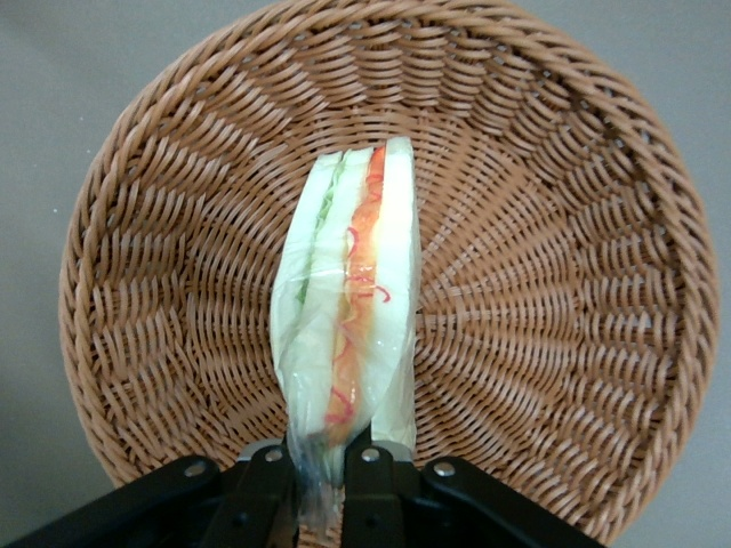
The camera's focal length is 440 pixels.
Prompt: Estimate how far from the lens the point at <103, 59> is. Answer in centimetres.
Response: About 23.8 cm.

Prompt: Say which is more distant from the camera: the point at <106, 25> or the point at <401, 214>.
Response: The point at <106, 25>.

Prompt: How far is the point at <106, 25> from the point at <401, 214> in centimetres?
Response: About 20.2 cm.

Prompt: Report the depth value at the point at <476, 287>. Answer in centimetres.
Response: About 23.6 cm.

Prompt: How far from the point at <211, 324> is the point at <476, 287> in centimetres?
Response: About 14.5 cm.

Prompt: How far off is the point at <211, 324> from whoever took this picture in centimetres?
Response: About 24.3 cm.

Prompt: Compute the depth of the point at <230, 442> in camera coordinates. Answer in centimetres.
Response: About 24.6 cm.

